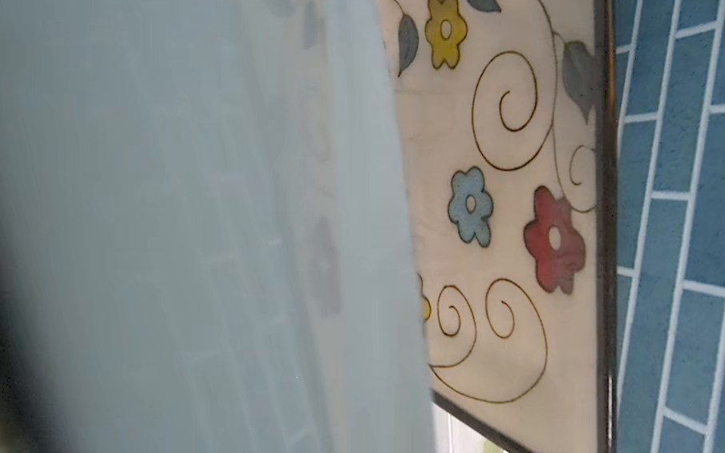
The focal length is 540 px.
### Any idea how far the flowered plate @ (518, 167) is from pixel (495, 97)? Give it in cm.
~3.2 cm

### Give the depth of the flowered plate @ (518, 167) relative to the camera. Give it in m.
The depth is 0.223 m.

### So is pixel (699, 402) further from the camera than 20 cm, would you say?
Yes.

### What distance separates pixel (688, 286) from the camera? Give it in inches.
15.8 in or so.

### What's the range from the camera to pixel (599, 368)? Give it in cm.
Close to 18.6 cm.

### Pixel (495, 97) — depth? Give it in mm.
Somewhere near 232 mm.

